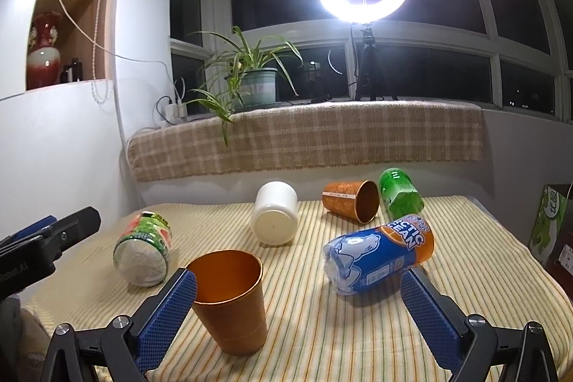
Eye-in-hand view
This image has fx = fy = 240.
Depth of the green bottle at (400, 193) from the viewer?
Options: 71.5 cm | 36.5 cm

36.5 cm

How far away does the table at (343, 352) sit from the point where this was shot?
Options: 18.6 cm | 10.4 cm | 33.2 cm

18.6 cm

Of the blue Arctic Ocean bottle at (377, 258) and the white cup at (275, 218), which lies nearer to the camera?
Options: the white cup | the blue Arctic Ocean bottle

the blue Arctic Ocean bottle

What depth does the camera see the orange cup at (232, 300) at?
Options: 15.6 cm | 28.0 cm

15.6 cm

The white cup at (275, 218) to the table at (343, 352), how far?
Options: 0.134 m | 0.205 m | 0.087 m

0.205 m

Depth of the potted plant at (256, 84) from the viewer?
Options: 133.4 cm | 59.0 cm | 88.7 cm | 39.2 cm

59.0 cm

